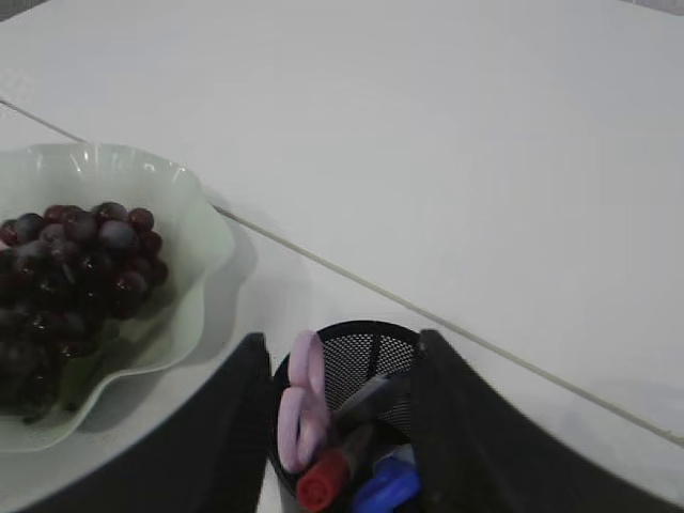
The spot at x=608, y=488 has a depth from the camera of 6 centimetres.
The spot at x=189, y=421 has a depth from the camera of 8 centimetres.
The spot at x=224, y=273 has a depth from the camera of 37 centimetres.
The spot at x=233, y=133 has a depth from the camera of 48 centimetres.
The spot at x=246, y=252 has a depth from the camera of 39 centimetres.
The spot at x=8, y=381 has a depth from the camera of 26 centimetres.
